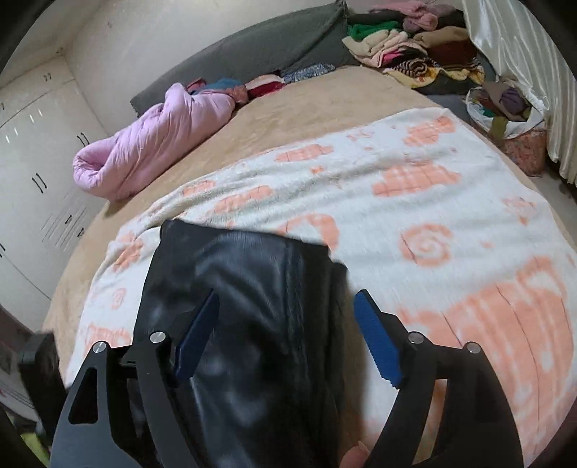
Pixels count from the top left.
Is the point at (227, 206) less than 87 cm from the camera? Yes
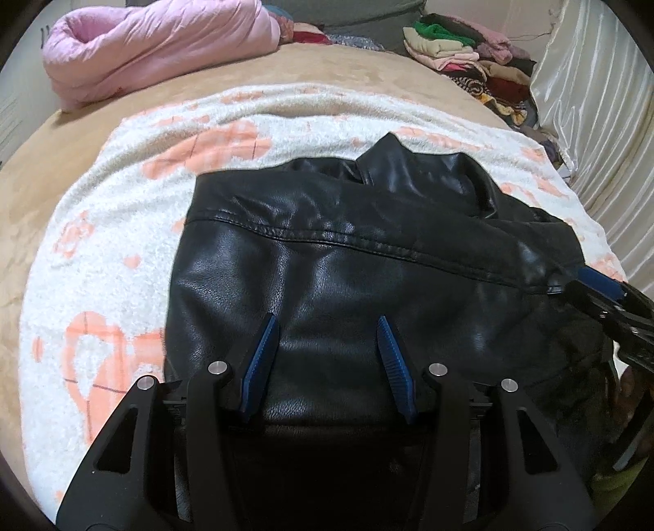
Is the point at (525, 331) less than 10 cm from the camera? No
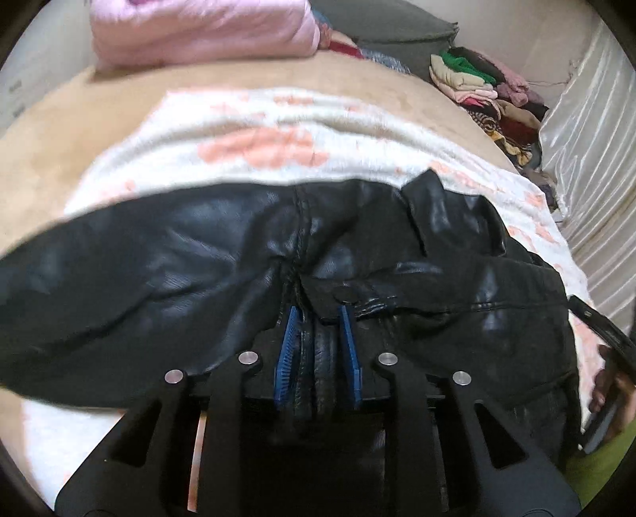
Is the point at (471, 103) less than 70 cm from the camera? No
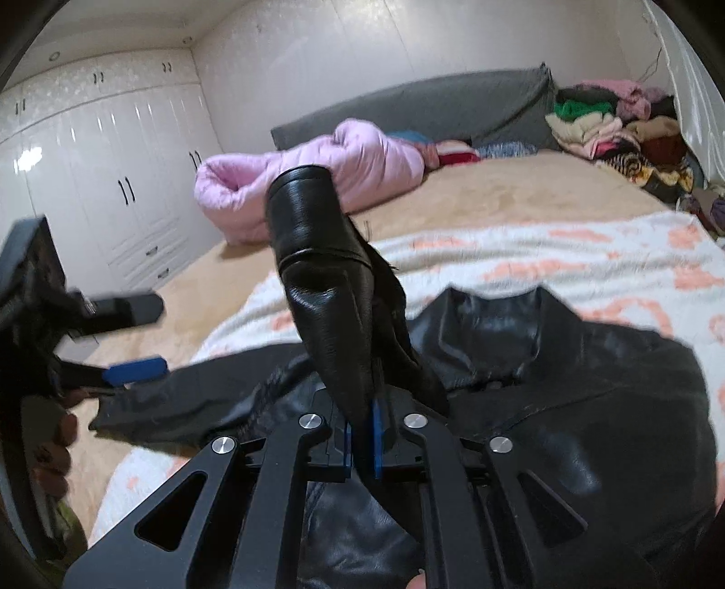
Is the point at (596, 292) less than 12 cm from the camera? No
